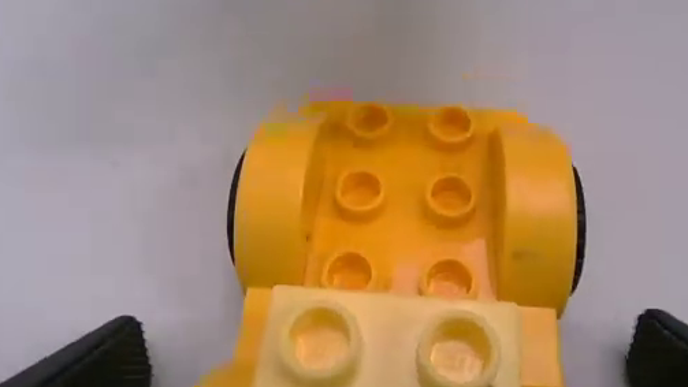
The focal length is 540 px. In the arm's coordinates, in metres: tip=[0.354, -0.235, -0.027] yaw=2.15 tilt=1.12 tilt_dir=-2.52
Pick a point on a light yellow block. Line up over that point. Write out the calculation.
Light yellow block: at (382, 371)
Spot straight below the gripper: (389, 343)
Error right in the picture: about 0.002 m
Error up in the picture: about -0.012 m
Picture right, in the arm's axes = (cos(yaw), sin(yaw)) = (cos(2.15), sin(2.15)) = (-0.547, 0.837)
Picture up, in the arm's axes = (-sin(yaw), cos(yaw)) = (-0.837, -0.547)
Move = error right * picture right + error up * picture up = 0.002 * (-0.547, 0.837) + (-0.012) * (-0.837, -0.547) = (0.009, 0.008) m
New position = tip + move = (0.354, -0.235) + (0.009, 0.008) = (0.363, -0.227) m
Distance to move = sqrt(0.009^2 + 0.008^2) = 0.012 m
Already lined up (within 0.02 m)? 0.012 < 0.02, so yes
